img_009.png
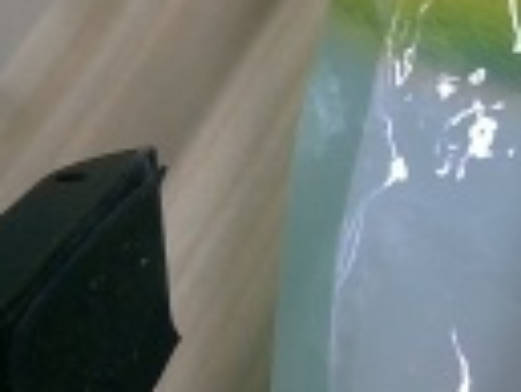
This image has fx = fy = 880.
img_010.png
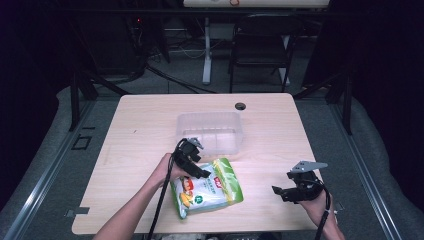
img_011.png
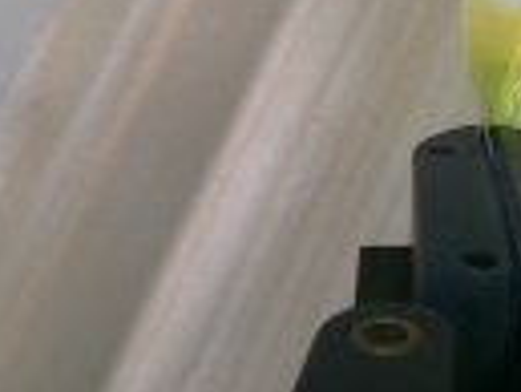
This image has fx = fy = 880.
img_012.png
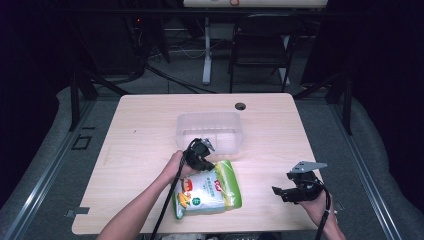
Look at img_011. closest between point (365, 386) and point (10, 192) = point (365, 386)
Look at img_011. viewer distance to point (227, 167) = 132 mm
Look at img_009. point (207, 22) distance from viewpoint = 153 mm
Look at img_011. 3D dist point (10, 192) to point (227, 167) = 31 mm
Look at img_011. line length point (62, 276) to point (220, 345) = 24 mm
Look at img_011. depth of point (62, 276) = 130 mm
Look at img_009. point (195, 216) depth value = 144 mm
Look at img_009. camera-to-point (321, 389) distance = 120 mm
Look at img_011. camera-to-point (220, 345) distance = 127 mm
